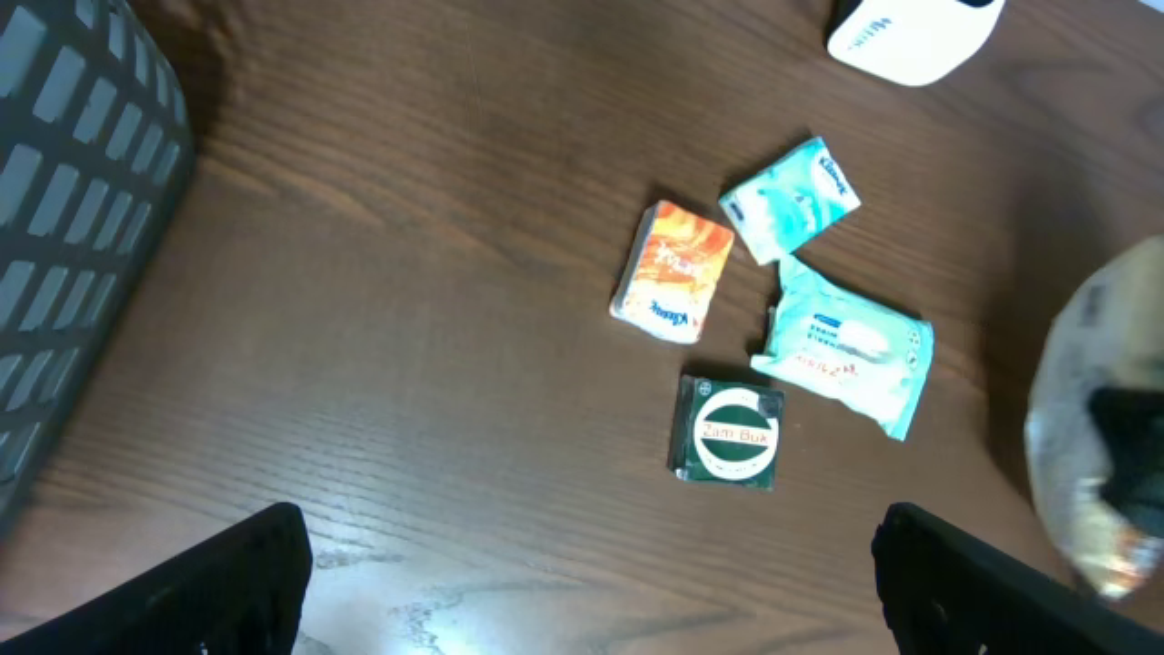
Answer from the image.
### Would pushing the teal wipes pouch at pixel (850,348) to the left, as seen from the camera, move it toward the orange packet at pixel (661,302)?
yes

### Someone named the side of the orange packet at pixel (661,302) that the teal wipes pouch is on and got it right. Which side did they name, right or left?
right

